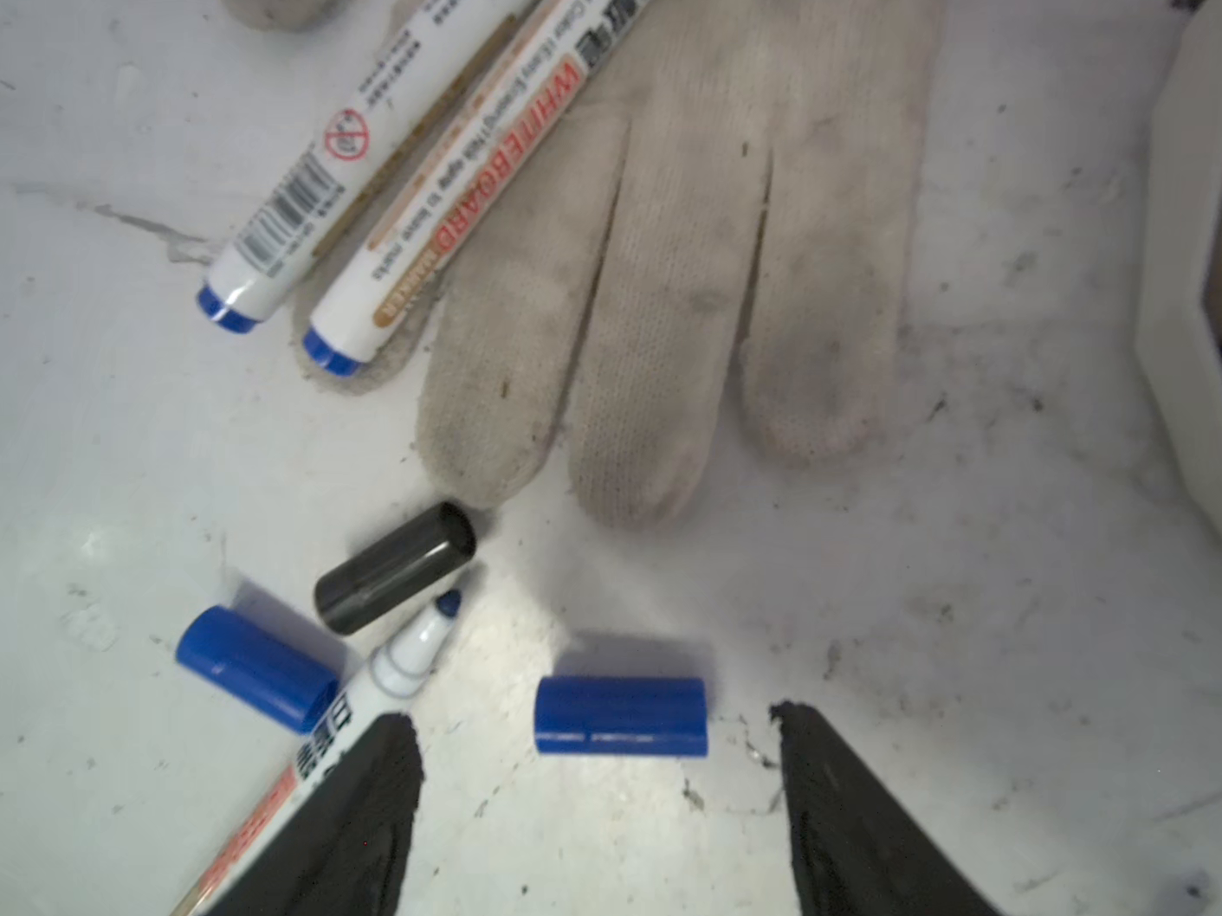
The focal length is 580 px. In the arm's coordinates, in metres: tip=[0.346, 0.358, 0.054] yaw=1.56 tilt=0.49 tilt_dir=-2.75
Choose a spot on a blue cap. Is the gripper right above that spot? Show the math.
Blue cap: at (619, 716)
Where the gripper would land: (605, 674)
Gap right in the image ≈ 0.003 m
Gap up in the image ≈ -0.006 m
Image right, in the arm's axes = (cos(yaw), sin(yaw)) = (cos(1.56), sin(1.56)) = (0.011, 1.000)
Image up, in the arm's axes = (-sin(yaw), cos(yaw)) = (-1.000, 0.011)
Move = gap right × image right + gap up × image up = 0.003 × (0.011, 1.000) + (-0.006) × (-1.000, 0.011) = (0.006, 0.003) m
Goal = tip + move = (0.346, 0.358) + (0.006, 0.003) = (0.352, 0.361) m
Length of the move = √(0.006² + 0.003²) = 0.007 m
Lined up (within 0.02 m)? 0.007 < 0.02, so yes
